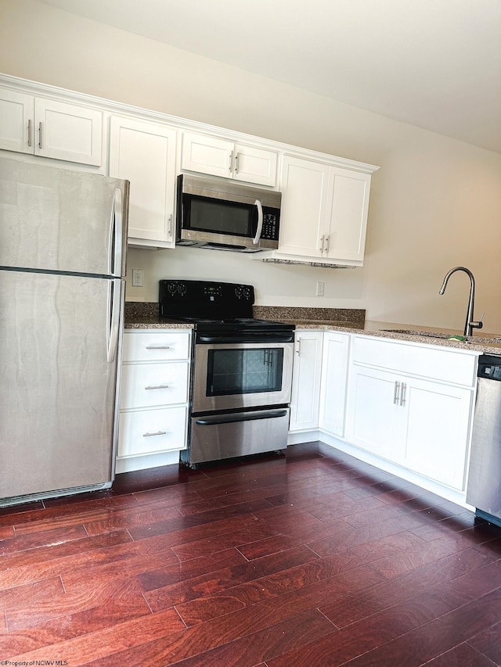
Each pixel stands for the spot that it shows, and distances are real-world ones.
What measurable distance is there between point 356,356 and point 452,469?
91 centimetres

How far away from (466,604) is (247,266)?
8.21 feet

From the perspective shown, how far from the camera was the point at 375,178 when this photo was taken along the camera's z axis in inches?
161

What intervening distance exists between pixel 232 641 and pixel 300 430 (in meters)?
1.90

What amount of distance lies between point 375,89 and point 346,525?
311cm

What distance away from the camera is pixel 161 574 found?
69.4 inches

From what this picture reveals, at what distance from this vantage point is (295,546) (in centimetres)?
201

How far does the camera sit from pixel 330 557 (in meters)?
1.94

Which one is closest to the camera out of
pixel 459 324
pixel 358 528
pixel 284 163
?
pixel 358 528

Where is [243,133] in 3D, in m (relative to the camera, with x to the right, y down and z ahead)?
(-0.05, -1.33, 3.12)

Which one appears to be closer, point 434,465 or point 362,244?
point 434,465

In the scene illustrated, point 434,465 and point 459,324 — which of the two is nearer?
point 434,465

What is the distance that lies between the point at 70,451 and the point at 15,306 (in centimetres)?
75

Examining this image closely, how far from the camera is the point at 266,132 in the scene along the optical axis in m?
3.52

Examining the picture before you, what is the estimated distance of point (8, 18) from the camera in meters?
2.62

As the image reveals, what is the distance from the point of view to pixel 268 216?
3.14m

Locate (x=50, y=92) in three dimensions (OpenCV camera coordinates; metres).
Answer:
(-1.04, -1.26, 2.45)

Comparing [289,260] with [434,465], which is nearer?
[434,465]

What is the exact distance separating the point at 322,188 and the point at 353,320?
1.24 metres

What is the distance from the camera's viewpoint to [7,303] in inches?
82.3

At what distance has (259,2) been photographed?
258cm

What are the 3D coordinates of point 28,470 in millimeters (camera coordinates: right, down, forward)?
(-1047, 647, 2219)

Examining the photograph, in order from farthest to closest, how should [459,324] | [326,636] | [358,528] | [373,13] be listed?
[459,324], [373,13], [358,528], [326,636]
